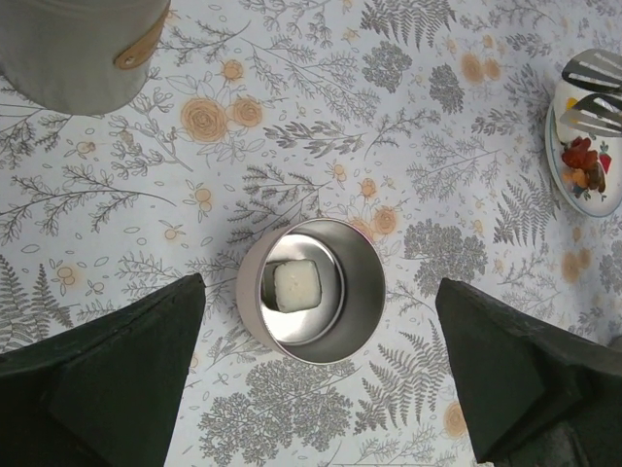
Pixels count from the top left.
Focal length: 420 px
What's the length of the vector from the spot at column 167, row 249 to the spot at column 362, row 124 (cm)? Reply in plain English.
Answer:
The real-world distance between the spot at column 167, row 249 and the spot at column 362, row 124 is approximately 23.5 centimeters.
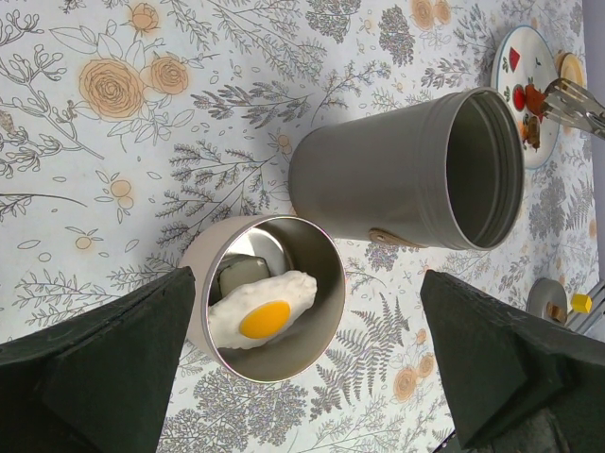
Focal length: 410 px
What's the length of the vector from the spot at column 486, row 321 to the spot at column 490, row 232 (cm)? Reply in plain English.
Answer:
The real-world distance between the spot at column 486, row 321 and the spot at column 490, row 232 is approximately 20.7 centimeters.
